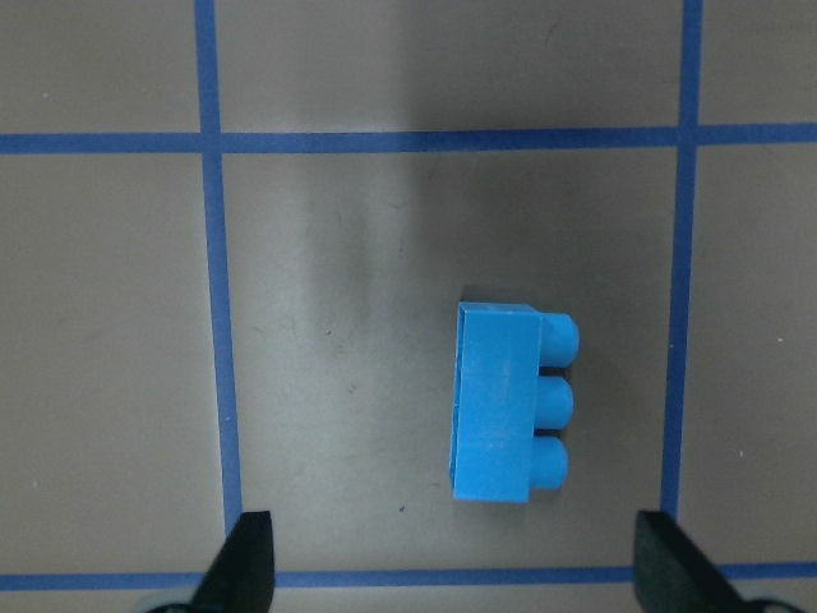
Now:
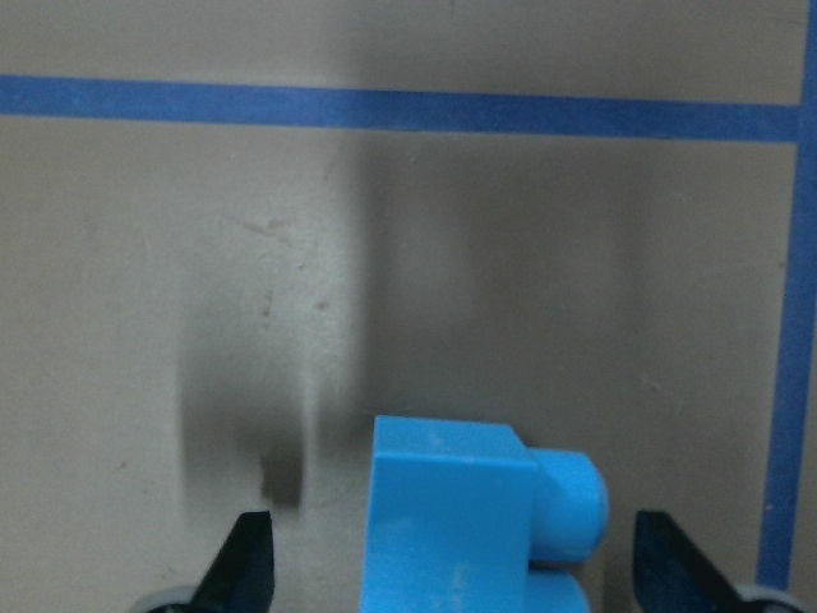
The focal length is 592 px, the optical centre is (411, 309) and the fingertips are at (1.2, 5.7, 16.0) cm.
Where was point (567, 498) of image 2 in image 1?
[559, 334]
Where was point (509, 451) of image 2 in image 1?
[528, 311]
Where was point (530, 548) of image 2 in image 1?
[540, 359]
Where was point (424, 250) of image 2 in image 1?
[470, 215]
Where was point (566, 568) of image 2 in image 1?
[558, 374]
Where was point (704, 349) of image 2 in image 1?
[630, 259]
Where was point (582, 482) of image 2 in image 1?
[566, 327]
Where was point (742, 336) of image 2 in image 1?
[651, 252]
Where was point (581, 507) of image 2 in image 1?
[566, 339]
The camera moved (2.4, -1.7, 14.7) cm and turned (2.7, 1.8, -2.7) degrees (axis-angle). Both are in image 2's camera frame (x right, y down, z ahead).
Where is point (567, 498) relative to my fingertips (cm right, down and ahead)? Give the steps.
Match in image 1: (559, 334)
Lens distortion: small
Without the rotation = (559, 334) rotated by (-2.7, -1.8, 2.7) degrees = (538, 368)
Disparity in y = 368 - 498 = -130 px
Pixels from centre = 368 - 309 = 59 px
Depth = (focal length * move down - pixels from centre * move ahead) / disparity = (592 * (-1.7) - 59 * 14.7) / (-130) = (-1006.4 - 867.3) / (-130) = -1873.7 / (-130) = 14.4 cm
Right of the camera = (x - centre x) * depth / focal length = (567 - 411) * 14.4 / 592 = 3.8 cm
Down from the camera = (y - centre y) * depth / focal length = (498 - 309) * 14.4 / 592 = 4.6 cm
Offset = (right, down, depth) - fingertips = (3.8, 4.6, 14.4) - (1.2, 5.7, 16.0) = (2.6, -1.1, -1.6) cm
If I closed now, would that point be between the fingertips? maybe
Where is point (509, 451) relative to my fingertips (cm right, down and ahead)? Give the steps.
Match in image 1: (528, 311)
Lens distortion: small
Without the rotation = (528, 311) rotated by (-2.7, -1.8, 2.7) degrees = (508, 344)
Disparity in y = 344 - 451 = -107 px
Pixels from centre = 344 - 309 = 35 px
Depth = (focal length * move down - pixels from centre * move ahead) / disparity = (592 * (-1.7) - 35 * 14.7) / (-107) = (-1006.4 - 514.5) / (-107) = -1520.9 / (-107) = 14.2 cm
Right of the camera = (x - centre x) * depth / focal length = (509 - 411) * 14.2 / 592 = 2.4 cm
Down from the camera = (y - centre y) * depth / focal length = (451 - 309) * 14.2 / 592 = 3.4 cm
Offset = (right, down, depth) - fingertips = (2.4, 3.4, 14.2) - (1.2, 5.7, 16.0) = (1.2, -2.3, -1.8) cm
If I closed now, would that point be between the fingertips? no
